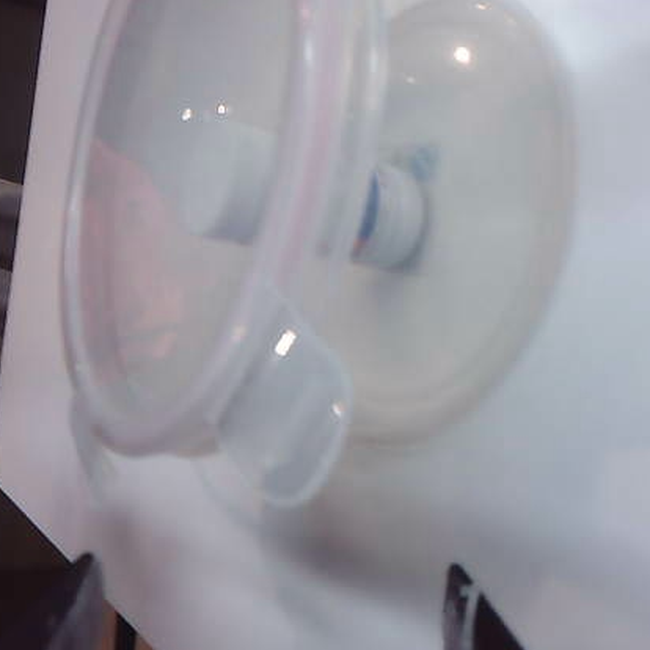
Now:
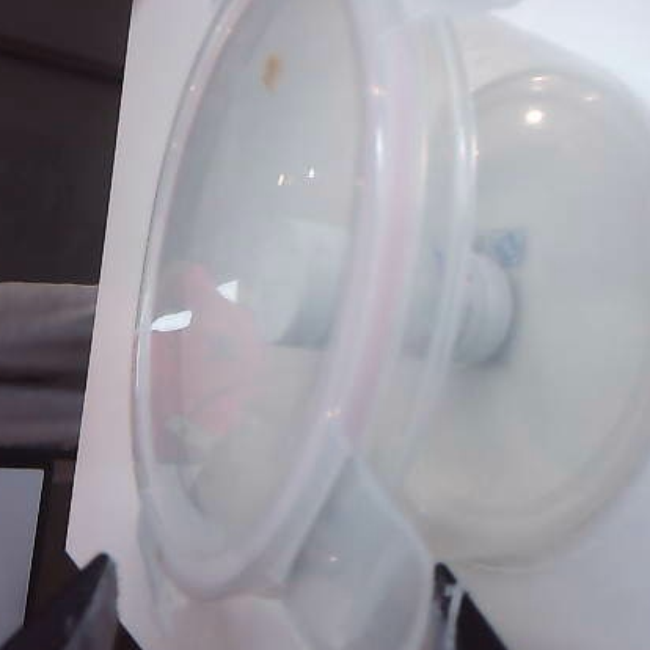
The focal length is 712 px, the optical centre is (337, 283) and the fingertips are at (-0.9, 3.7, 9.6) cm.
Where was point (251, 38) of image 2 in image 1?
out of view
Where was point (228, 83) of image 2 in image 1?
out of view
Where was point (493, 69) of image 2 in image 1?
out of view
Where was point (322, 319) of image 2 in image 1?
[248, 213]
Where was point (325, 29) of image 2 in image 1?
out of view
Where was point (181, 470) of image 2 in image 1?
[116, 354]
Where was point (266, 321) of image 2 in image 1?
[195, 212]
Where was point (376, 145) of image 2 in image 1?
[304, 44]
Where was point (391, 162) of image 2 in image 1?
[319, 61]
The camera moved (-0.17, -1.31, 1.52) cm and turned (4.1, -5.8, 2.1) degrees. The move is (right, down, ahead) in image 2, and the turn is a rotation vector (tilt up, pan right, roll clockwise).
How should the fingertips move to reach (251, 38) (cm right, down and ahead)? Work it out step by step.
In image 1: out of view, so can't triangulate
Estimated depth: about 18.7 cm
Right of the camera = (x - centre x) * depth / focal length = (251 - 337) * 18.7 / 712 = -2.3 cm
Down from the camera = (y - centre y) * depth / focal length = (38 - 283) * 18.7 / 712 = -6.4 cm
From the fingertips = (right, down, depth) - fingertips = (-2.3, -6.4, 18.7) - (-0.9, 3.7, 9.6) = (-1.4, -10.1, 9.1) cm
Between the fingers? no
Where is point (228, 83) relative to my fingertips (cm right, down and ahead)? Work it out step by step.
In image 1: out of view, so can't triangulate
Estimated depth: about 20.3 cm
Right of the camera = (x - centre x) * depth / focal length = (228 - 337) * 20.3 / 712 = -3.1 cm
Down from the camera = (y - centre y) * depth / focal length = (83 - 283) * 20.3 / 712 = -5.7 cm
From the fingertips = (right, down, depth) - fingertips = (-3.1, -5.7, 20.3) - (-0.9, 3.7, 9.6) = (-2.2, -9.4, 10.7) cm
Between the fingers? no
